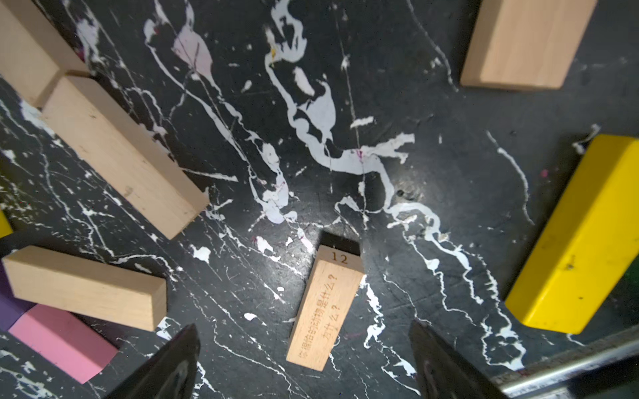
Operator: the plain tan wooden block at (58, 280) less than 20 centimetres from the end effector fingertips
Robot: yes
Operator: The pink block at (47, 327), left of the hand or right of it?
Robot: Looks like left.
Operator: How much approach distance remains between the fingertips and the pink block at (47, 327)? Round it.
Robot: 4 centimetres more.
